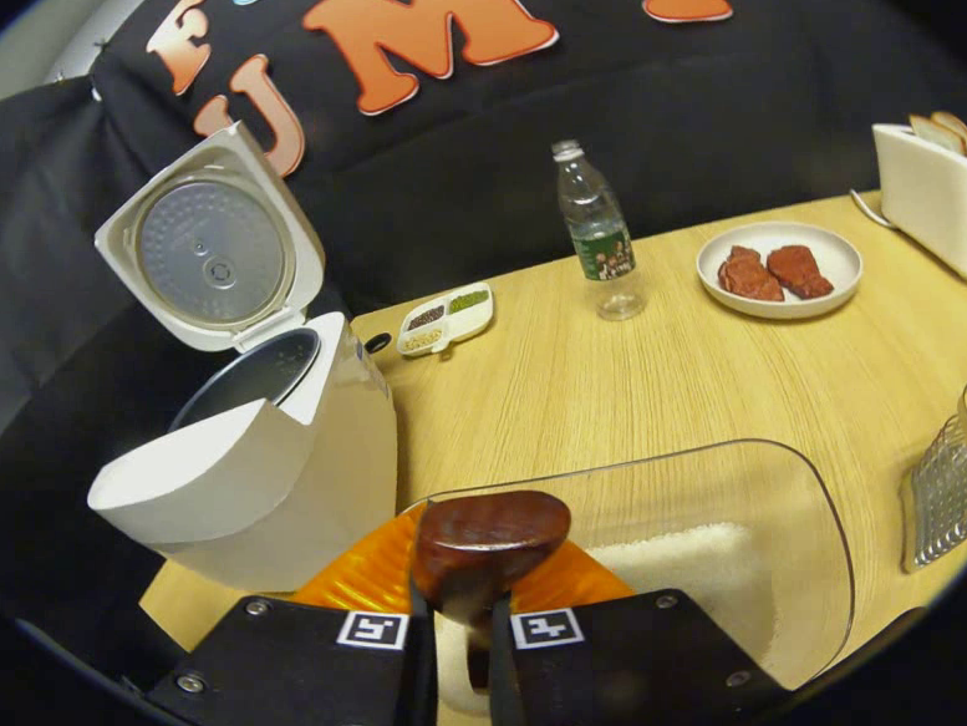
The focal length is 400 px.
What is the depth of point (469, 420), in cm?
41.5
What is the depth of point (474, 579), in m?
0.07
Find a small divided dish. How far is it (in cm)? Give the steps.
Pixel: (449, 316)
Opposite edges: (397, 344), (491, 297)
Apparent size = √((491 - 397)² + (344 - 297)²) = 105 px
Physical size ≈ 17.6 cm
Distance = focal length × physical size / apparent size = 400 × 17.6 / 105 = 67.0 cm
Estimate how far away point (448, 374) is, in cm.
51.8
